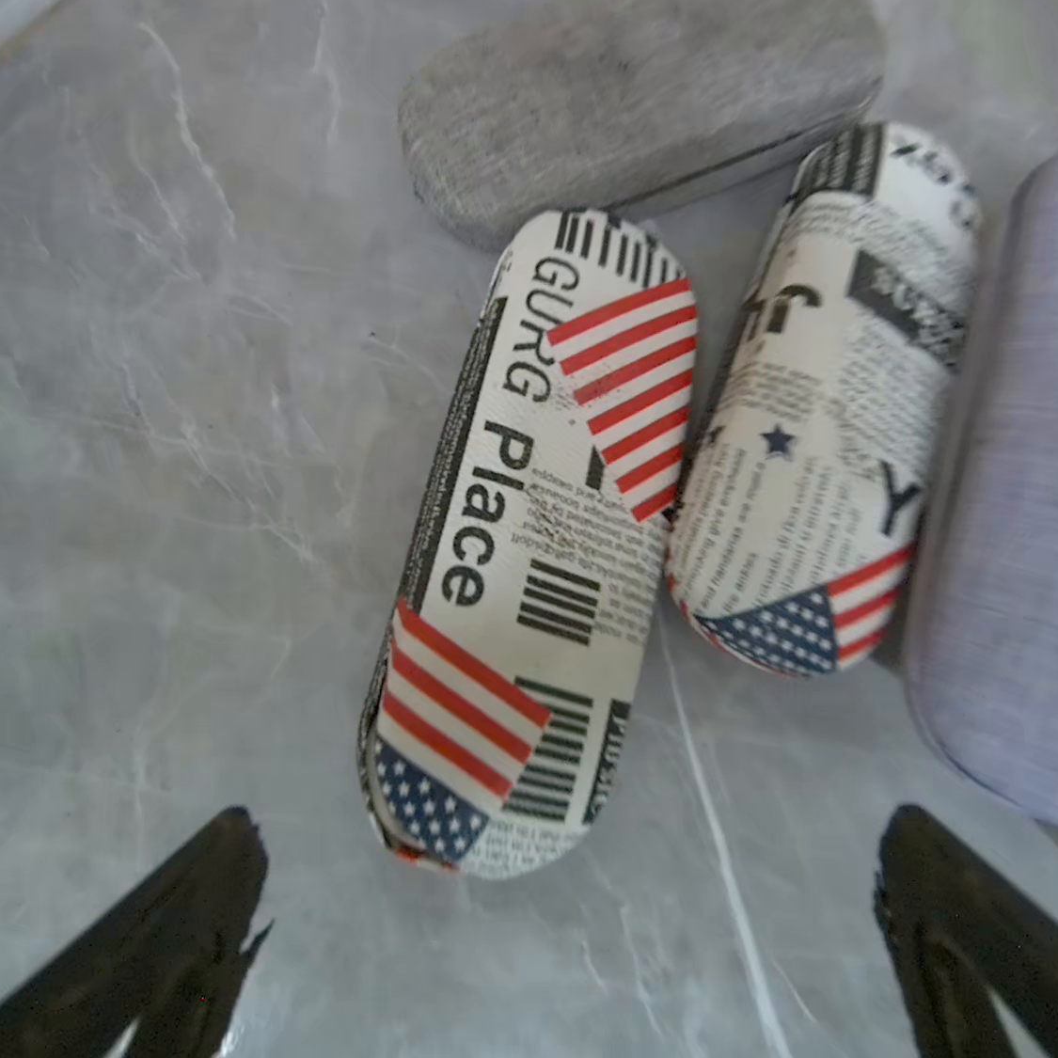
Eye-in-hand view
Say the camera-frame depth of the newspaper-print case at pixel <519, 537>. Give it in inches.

5.8 inches

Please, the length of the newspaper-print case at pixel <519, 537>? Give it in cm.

16.0 centimeters

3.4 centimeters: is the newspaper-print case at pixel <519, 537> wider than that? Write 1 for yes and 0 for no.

1

